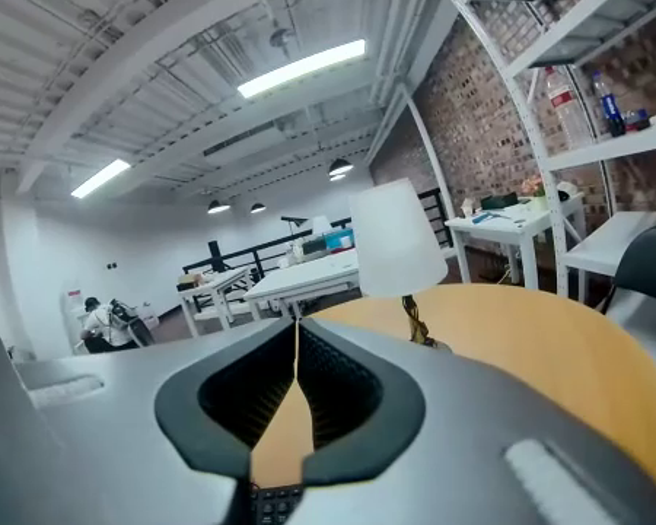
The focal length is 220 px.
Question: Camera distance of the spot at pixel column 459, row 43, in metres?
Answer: 1.331

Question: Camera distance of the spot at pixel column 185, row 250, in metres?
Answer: 5.177

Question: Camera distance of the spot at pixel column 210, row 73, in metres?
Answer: 1.713

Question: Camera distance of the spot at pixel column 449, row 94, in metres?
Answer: 1.940

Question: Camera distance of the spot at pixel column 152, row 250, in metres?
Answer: 4.279

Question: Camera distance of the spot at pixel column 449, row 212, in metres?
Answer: 3.002

